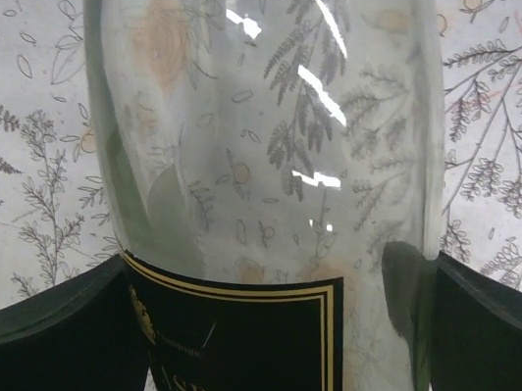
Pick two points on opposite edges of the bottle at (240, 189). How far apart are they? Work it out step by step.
Real span ≈ 15.1 cm
Opposite edges: (106, 189), (442, 189)
Apparent span = 442 - 106 = 336 px
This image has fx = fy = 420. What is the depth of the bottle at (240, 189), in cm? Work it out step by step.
Depth = focal length × real span / apparent span = 420 × 15.1 / 336 = 18.9 cm
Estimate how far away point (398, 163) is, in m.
0.178
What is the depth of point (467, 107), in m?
0.174
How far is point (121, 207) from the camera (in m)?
0.195
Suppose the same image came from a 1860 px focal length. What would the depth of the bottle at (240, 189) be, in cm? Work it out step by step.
Depth = focal length × real span / apparent span = 1860 × 15.1 / 336 = 83.6 cm
